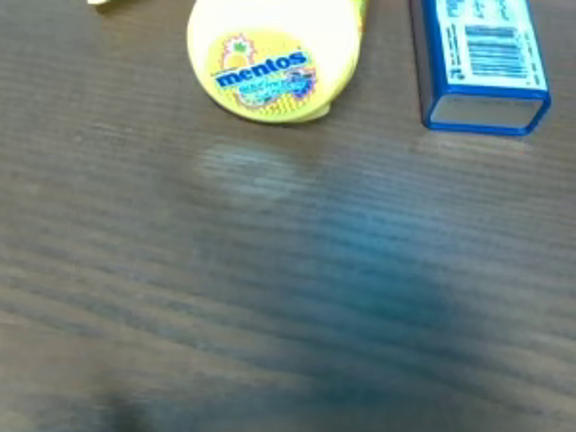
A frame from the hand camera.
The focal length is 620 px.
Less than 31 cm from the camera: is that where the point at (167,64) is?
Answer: yes
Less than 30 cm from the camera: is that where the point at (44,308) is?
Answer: yes
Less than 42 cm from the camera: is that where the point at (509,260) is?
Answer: yes
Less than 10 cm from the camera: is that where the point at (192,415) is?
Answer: no
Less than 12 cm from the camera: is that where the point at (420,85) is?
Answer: no
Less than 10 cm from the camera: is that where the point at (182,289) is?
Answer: no
